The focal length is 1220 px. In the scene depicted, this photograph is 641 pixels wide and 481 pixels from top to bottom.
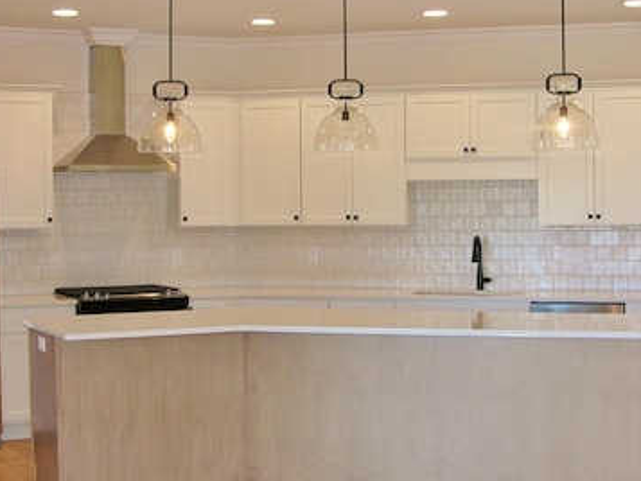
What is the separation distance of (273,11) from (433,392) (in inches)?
105

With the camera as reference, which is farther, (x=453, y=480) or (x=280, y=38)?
(x=280, y=38)

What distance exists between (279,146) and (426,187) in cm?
105

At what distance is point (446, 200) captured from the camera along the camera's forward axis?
8.38 metres

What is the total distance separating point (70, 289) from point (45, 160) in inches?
33.7

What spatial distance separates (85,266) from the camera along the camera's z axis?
8.45 metres

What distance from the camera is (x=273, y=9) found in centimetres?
740

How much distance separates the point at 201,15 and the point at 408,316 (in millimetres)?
2577

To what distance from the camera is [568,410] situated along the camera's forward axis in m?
5.91

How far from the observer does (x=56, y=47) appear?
8.35 meters

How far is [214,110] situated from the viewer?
27.7 ft

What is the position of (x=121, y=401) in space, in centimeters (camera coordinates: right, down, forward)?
(-99, 80, 619)

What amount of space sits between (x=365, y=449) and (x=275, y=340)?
73 centimetres

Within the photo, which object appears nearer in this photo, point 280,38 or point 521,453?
point 521,453

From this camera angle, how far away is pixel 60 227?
8378 mm

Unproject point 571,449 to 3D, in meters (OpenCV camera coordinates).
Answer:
(1.22, 1.02, 5.91)

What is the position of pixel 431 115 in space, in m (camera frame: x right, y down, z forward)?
(0.74, -0.83, 8.07)

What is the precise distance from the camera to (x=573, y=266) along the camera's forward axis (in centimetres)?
810

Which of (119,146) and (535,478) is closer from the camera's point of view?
(535,478)

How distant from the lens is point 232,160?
8.48 meters

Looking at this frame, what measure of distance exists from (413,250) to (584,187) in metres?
1.32
